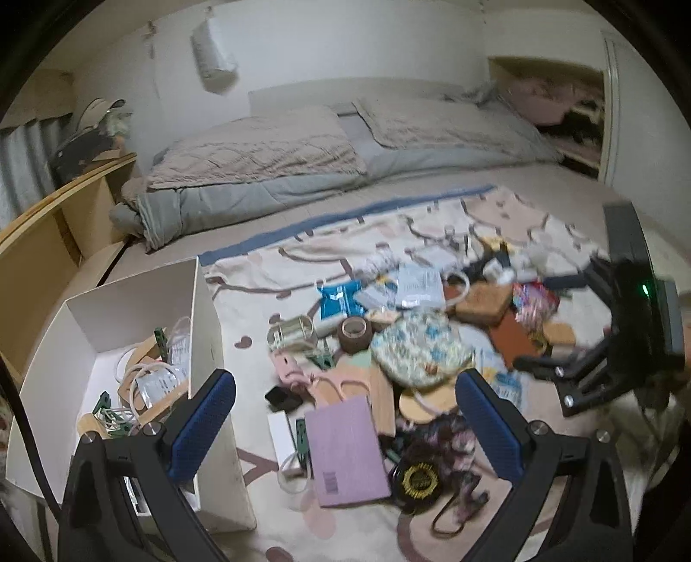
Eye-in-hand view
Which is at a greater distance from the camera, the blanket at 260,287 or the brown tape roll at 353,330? the blanket
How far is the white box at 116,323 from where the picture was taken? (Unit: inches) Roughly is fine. 12 in
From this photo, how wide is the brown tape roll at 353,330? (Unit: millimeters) 42 mm
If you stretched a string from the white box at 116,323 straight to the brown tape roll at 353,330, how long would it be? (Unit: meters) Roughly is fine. 0.37 m
